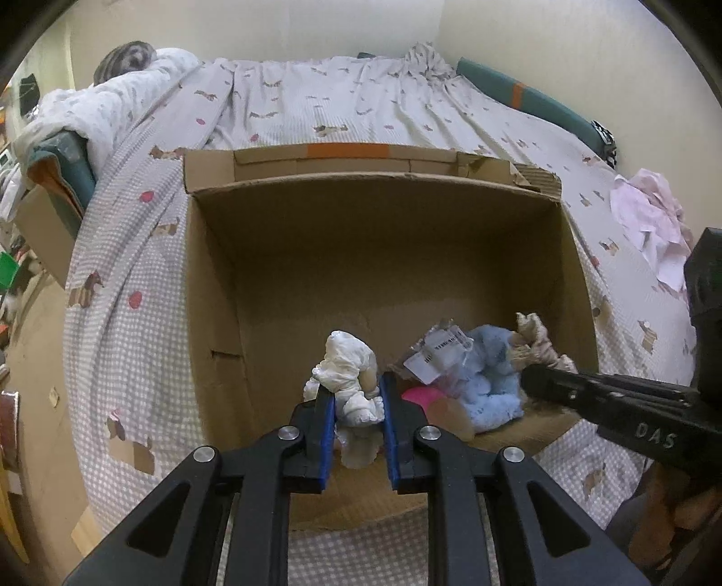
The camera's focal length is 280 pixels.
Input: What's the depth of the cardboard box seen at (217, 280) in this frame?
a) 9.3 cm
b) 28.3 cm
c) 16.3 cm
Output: c
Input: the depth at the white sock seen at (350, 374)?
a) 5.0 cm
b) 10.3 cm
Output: b
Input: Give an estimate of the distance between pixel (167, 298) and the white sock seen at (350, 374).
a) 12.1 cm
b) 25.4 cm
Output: b
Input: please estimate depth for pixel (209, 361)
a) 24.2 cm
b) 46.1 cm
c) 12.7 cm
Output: c
